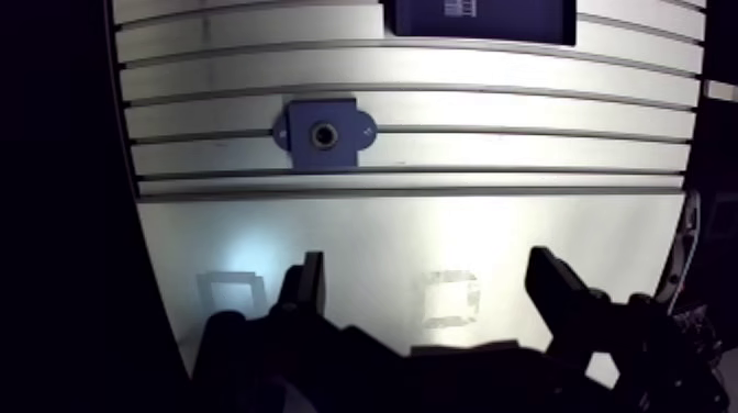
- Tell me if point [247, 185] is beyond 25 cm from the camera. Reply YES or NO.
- YES.
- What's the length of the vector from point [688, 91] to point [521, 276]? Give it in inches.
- Roughly 15 in in a straight line.
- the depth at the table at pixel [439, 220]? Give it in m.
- I'd estimate 0.52 m.
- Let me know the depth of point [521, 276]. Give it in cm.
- Point [521, 276] sits about 55 cm away.
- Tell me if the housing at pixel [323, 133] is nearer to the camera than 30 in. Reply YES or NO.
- YES.
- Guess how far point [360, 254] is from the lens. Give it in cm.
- 54 cm or so.
